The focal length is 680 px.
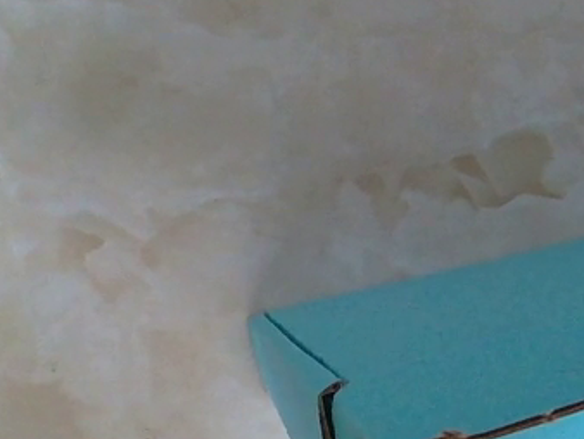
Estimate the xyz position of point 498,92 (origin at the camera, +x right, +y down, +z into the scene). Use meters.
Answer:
(0.076, -0.046, 0.244)

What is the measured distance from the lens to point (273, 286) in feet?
0.759

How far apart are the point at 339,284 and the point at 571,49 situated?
125 mm

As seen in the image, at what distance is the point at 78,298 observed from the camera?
0.730 ft

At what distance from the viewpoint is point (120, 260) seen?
22.4cm

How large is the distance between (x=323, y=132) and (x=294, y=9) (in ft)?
0.139

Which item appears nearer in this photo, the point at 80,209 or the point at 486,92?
the point at 80,209

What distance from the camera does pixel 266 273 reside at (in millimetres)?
231

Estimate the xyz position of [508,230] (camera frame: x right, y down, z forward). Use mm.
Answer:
(80, 4, 244)

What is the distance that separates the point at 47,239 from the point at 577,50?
199mm

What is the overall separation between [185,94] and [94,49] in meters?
0.031

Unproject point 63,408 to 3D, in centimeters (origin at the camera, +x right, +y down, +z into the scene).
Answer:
(-7.2, 6.0, 22.1)

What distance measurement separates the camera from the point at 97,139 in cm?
22.4

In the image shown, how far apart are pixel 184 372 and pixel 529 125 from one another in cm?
15.1

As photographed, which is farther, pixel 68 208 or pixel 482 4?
pixel 482 4

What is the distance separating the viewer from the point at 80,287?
0.730ft

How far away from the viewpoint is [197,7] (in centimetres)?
22.9

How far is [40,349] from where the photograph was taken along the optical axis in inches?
8.69

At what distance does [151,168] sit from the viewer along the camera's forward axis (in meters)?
0.226

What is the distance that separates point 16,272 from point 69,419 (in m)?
0.049

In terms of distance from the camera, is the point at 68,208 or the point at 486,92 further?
the point at 486,92
